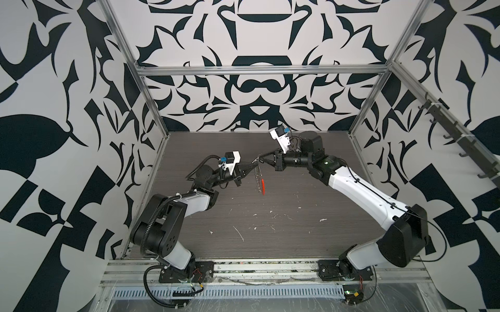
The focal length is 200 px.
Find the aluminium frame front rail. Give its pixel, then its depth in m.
(238, 272), 0.765 m
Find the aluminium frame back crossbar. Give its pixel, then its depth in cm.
(380, 70), 96.5 cm
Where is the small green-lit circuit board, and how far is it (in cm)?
(353, 293), 71.9 cm
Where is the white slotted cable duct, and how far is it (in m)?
(290, 293), 0.714 m
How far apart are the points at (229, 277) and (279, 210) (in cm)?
33.9
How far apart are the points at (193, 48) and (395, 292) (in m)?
1.265
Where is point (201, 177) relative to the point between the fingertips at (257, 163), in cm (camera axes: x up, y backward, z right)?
-4.2, 9.9, -18.7
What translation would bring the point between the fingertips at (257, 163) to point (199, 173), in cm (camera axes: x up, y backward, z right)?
-3.0, 9.4, -19.4
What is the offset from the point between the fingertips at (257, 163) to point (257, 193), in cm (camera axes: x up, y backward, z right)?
-16.2, -22.5, 0.7
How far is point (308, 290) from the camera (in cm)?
72.2
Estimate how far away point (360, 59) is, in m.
0.950
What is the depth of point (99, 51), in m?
0.743
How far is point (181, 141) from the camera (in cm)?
124.1
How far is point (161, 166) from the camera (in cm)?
110.8
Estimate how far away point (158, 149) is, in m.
1.223
